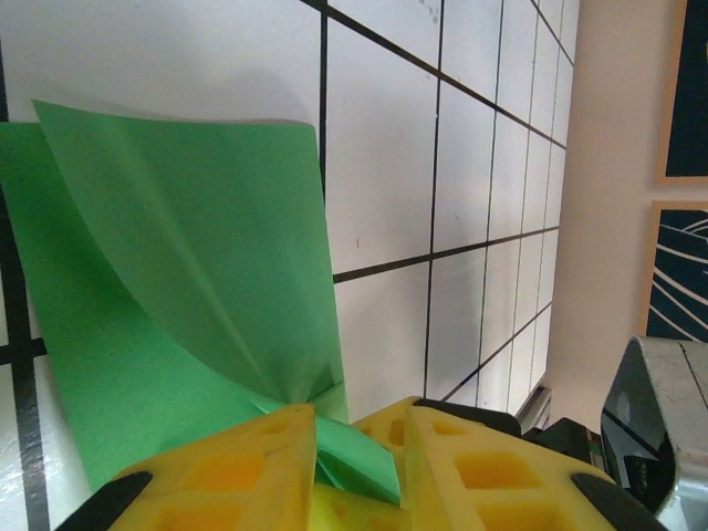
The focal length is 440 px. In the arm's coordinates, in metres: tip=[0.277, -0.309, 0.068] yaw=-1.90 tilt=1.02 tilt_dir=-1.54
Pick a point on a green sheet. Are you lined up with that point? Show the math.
Green sheet: pixel (141, 395)
Where the gripper would land if lowered straight down: (189, 370)
Error right in the picture ≈ -0.014 m
Error up in the picture ≈ -0.003 m
Picture right, in the arm's axes = (cos(yaw), sin(yaw)) = (cos(-1.90), sin(-1.90)) = (-0.323, -0.946)
Picture up, in the arm's axes = (-sin(yaw), cos(yaw)) = (0.946, -0.323)
Move = error right * picture right + error up * picture up = -0.014 * (-0.323, -0.946) + (-0.003) * (0.946, -0.323) = (0.002, 0.014) m
New position = tip + move = (0.277, -0.309) + (0.002, 0.014) = (0.279, -0.295) m
Length of the move = sqrt(0.002^2 + 0.014^2) = 0.014 m
Lined up (within 0.02 m)? 0.014 < 0.02, so yes
